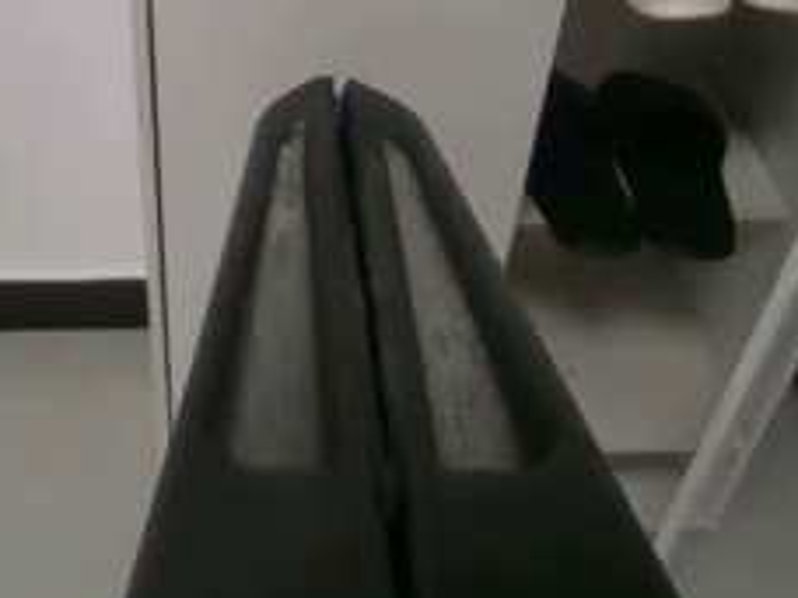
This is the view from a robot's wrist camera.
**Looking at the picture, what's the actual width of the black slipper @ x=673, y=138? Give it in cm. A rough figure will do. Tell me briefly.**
The physical width of the black slipper @ x=673, y=138 comes out to 9 cm.

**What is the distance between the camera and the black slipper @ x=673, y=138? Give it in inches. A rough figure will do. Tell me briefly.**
The camera is separated from the black slipper @ x=673, y=138 by 38 in.

